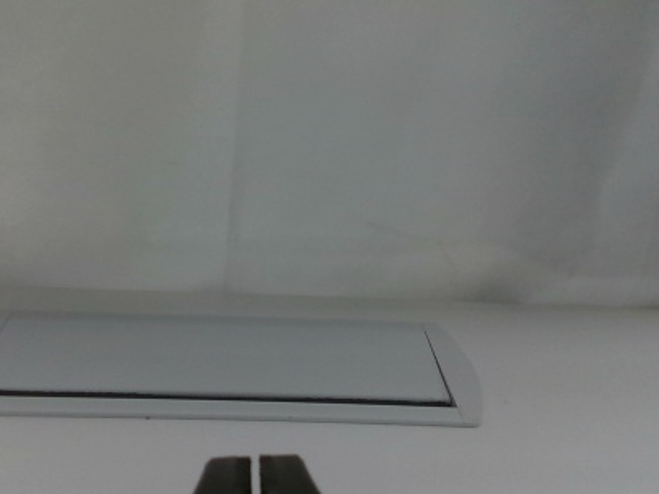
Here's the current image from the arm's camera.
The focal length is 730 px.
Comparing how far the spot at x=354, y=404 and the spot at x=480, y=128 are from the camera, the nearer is the spot at x=354, y=404.
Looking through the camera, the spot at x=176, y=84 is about 20 inches away.
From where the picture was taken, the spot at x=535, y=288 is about 23 inches away.
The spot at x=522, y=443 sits 17 inches from the camera.
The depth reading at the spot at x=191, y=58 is 19 inches.
